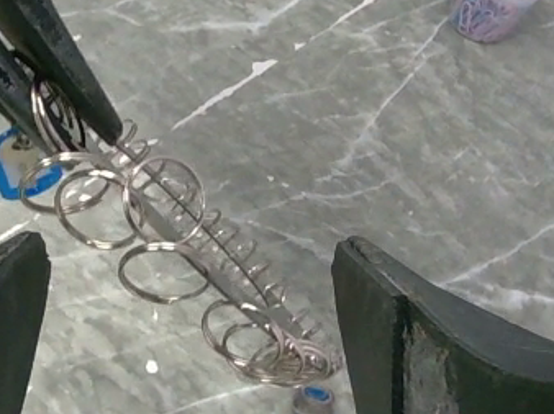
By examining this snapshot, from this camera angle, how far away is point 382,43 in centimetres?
50.5

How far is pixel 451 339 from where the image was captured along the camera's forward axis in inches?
3.37

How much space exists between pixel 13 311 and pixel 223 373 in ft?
0.878

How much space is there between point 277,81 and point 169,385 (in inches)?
8.95

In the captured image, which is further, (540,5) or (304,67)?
(540,5)

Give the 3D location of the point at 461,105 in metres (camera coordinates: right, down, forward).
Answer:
(0.138, -0.077, 0.495)

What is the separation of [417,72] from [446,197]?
0.105 metres

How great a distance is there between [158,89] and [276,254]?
143mm

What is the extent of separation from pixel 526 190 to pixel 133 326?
0.290m

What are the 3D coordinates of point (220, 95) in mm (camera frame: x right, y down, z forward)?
(-40, -79, 453)

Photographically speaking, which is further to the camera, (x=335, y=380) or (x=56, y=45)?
(x=335, y=380)

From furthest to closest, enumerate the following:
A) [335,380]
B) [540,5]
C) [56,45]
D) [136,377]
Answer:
[540,5]
[335,380]
[136,377]
[56,45]

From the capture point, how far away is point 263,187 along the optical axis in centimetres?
43.0

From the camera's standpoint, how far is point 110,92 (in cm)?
43.5

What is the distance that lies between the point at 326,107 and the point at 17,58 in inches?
13.45

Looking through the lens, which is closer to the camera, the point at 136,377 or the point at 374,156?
the point at 136,377

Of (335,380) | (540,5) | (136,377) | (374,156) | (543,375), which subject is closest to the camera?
(543,375)

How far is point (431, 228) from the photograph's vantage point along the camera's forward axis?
0.445 m

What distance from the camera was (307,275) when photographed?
1.350ft

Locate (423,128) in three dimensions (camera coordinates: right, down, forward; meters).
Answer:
(0.106, -0.058, 0.479)

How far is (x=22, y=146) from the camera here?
17.1cm

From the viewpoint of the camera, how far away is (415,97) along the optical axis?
1.606 feet

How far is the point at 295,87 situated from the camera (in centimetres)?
47.0
